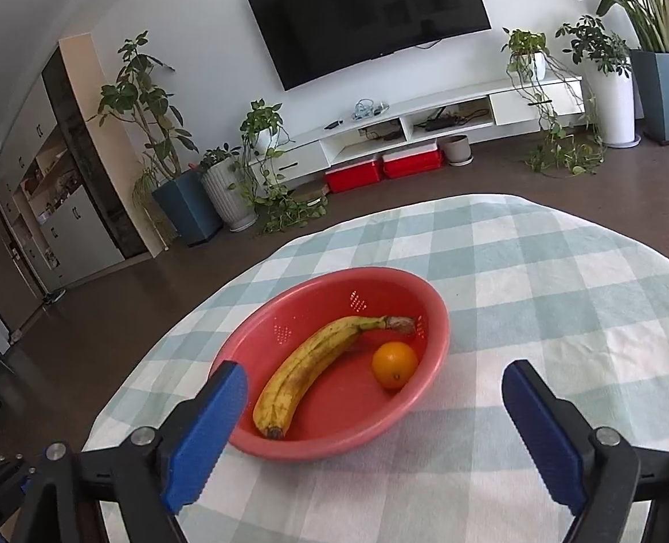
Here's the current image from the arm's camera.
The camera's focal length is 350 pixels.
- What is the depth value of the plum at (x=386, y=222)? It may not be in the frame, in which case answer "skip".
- skip
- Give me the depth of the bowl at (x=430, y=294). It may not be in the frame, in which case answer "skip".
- 0.26 meters.
